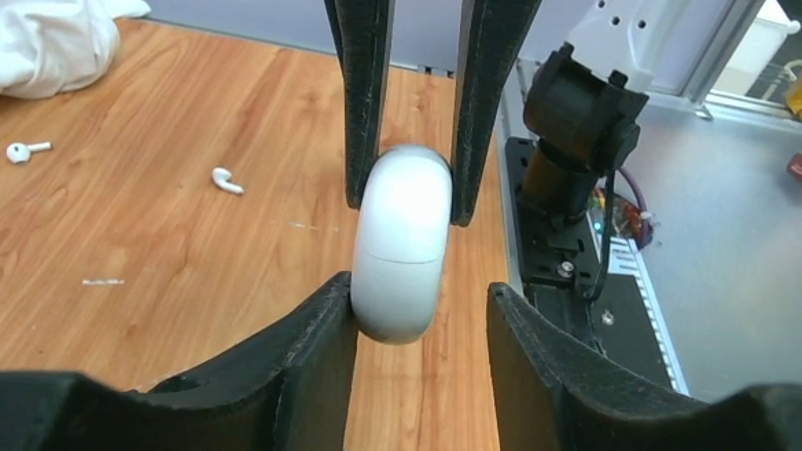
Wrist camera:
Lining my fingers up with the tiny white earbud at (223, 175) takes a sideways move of 17.3 centimetres to the left.
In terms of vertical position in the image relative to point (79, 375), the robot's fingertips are further up.
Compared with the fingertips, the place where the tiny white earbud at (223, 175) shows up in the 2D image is higher.
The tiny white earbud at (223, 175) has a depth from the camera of 45.3 centimetres.
